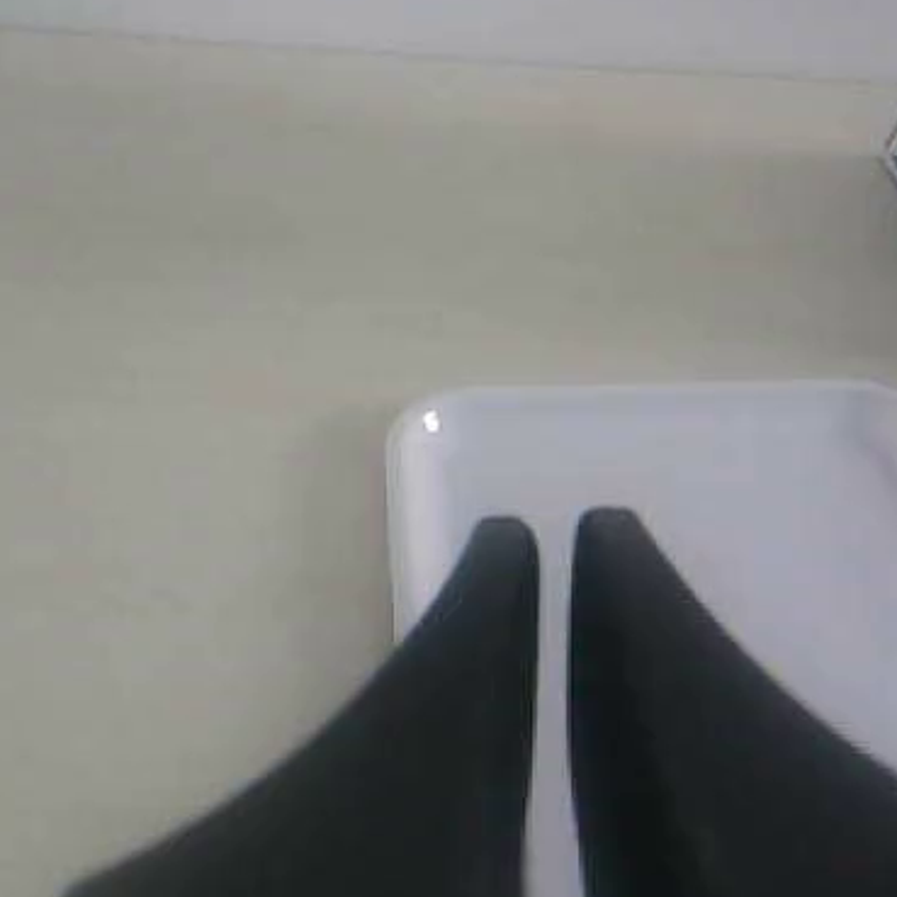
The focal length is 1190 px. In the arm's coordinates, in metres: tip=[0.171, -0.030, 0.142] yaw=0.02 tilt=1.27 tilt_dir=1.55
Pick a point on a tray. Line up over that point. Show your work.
Tray: pixel (803, 533)
Spot straight below the gripper: below the image
Gap right in the image ~ 0.099 m
Gap up in the image ~ 0.187 m
Image right, in the arm's axes = (cos(yaw), sin(yaw)) = (cos(0.02), sin(0.02)) = (1.000, 0.020)
Image up, in the arm's axes = (-sin(yaw), cos(yaw)) = (-0.020, 1.000)
Move = gap right * image right + gap up * image up = 0.099 * (1.000, 0.020) + 0.187 * (-0.020, 1.000) = (0.095, 0.189) m
Goal = tip + move = (0.171, -0.030) + (0.095, 0.189) = (0.266, 0.159) m
Length of the move = sqrt(0.095**2 + 0.189**2) = 0.212 m
Lined up to begin with (within 0.02 m)? 0.212 >= 0.02, so no
